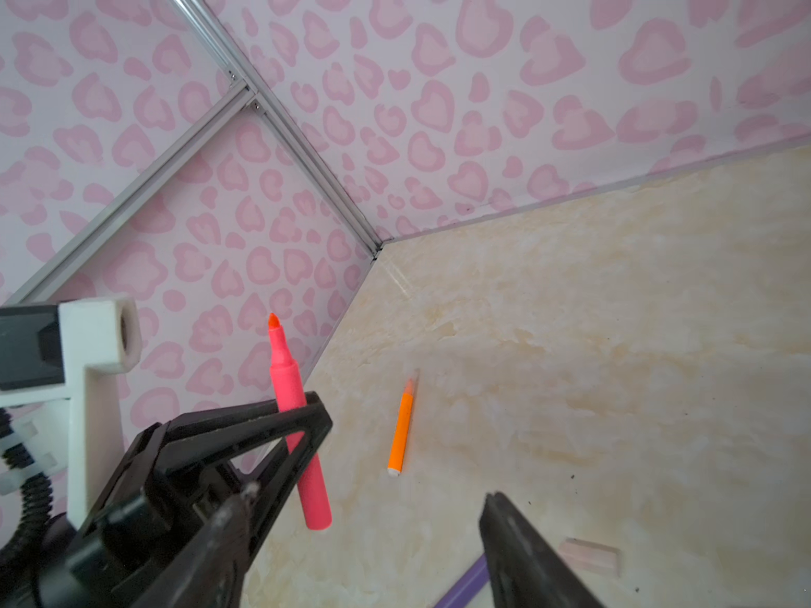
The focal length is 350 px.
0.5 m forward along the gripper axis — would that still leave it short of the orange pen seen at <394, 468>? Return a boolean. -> false
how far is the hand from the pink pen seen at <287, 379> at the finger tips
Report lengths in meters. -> Around 0.097 m to the pink pen seen at <287, 379>.
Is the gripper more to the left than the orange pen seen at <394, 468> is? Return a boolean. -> true
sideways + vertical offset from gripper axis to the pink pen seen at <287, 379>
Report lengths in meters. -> Aligning the claw with the pink pen seen at <287, 379> in the tool frame takes 0.037 m to the left and 0.023 m down.
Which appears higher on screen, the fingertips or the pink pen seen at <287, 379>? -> The pink pen seen at <287, 379> is higher in the picture.
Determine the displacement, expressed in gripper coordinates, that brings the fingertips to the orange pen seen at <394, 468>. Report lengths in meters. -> Measured from the fingertips in the gripper's frame, the orange pen seen at <394, 468> lies 0.041 m to the right, 0.243 m down and 0.225 m forward.
